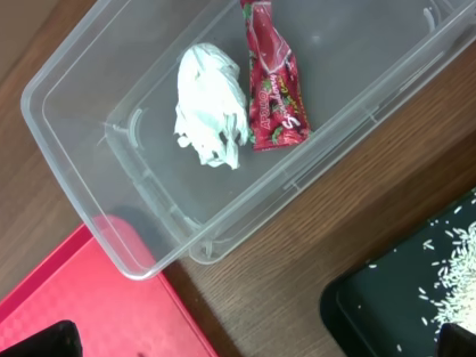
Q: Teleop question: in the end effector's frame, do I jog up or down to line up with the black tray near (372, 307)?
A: In the gripper frame, pointing straight at the black tray near (372, 307) requires the gripper to move down.
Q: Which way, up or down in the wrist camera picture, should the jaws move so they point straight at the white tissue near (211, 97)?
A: Up, as the camera sees it.
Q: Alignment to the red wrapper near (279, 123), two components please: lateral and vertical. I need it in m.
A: 0.017 m to the right and 0.003 m up to line up with the red wrapper near (279, 123).
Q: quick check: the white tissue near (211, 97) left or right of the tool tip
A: Left for the white tissue near (211, 97).
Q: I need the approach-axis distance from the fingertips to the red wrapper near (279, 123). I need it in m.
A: Around 0.239 m forward.
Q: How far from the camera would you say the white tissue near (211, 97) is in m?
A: The camera is 0.318 m from the white tissue near (211, 97).
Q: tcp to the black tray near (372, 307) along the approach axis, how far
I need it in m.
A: The black tray near (372, 307) is 0.171 m ahead.
